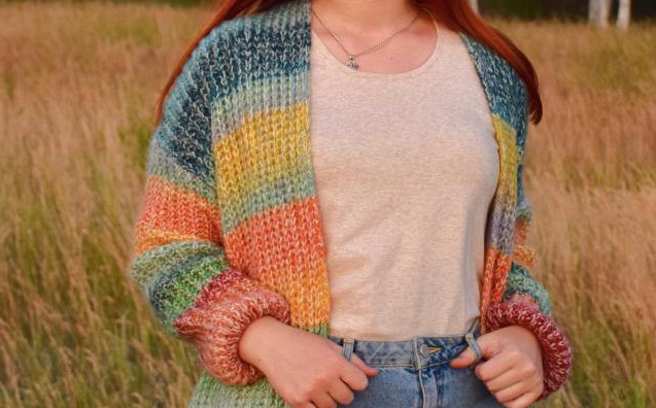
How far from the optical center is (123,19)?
14.7m

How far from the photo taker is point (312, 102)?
5.15 feet

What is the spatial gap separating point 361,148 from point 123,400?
7.08 feet

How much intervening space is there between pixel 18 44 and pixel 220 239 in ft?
34.6

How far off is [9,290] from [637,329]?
2.24 m

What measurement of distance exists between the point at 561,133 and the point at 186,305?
5.58m

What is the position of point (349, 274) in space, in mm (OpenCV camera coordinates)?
(30, 95, 1539)

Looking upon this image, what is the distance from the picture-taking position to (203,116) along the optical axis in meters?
1.60

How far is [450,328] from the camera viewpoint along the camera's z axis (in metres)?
1.58

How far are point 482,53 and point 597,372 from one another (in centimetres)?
216

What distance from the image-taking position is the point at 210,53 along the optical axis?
5.31 ft

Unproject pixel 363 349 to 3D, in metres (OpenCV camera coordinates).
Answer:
(0.05, 0.19, 1.51)

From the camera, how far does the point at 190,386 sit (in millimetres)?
3578

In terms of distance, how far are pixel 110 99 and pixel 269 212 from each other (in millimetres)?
6409

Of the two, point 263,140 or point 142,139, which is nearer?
point 263,140

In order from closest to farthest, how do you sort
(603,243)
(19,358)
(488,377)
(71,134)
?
(488,377), (19,358), (603,243), (71,134)

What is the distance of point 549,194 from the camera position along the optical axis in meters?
5.30

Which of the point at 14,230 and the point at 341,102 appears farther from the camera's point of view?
the point at 14,230

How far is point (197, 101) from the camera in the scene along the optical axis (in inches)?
63.2

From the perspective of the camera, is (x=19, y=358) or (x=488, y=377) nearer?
(x=488, y=377)

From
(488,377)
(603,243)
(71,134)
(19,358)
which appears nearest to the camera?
(488,377)

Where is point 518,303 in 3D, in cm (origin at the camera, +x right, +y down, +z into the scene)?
(27, 14, 162)

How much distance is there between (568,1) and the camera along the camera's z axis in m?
33.4
